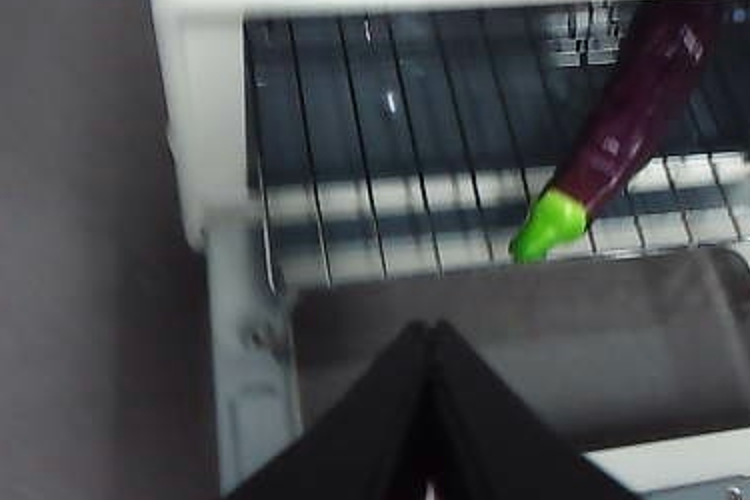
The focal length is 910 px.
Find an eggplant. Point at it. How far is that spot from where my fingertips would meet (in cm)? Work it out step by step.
Where the fingertips would meet: at (434, 387), depth ≈ 12.3 cm
Eggplant: at (667, 43), depth ≈ 40.0 cm
Ahead = object depth - fingertip depth = 40.0 - 12.3 = 27.7 cm
Right of the fingertips ≈ 10.4 cm
Down from the fingertips ≈ -8.5 cm
Total distance = √(ahead² + right² + down²) = √(27.7² + 10.4² + (-8.5)²) = 30.8 cm
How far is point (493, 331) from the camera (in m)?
0.46
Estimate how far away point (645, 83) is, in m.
0.39
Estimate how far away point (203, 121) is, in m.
0.32
